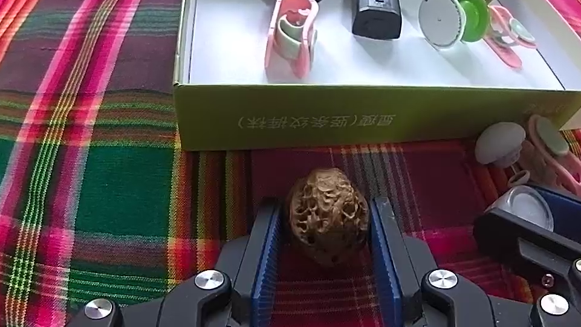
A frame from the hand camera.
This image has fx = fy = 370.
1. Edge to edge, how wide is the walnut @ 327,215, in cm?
About 2.5cm.
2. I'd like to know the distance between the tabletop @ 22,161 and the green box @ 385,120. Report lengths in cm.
About 15.0cm.
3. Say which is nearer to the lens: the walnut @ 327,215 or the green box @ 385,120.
The walnut.
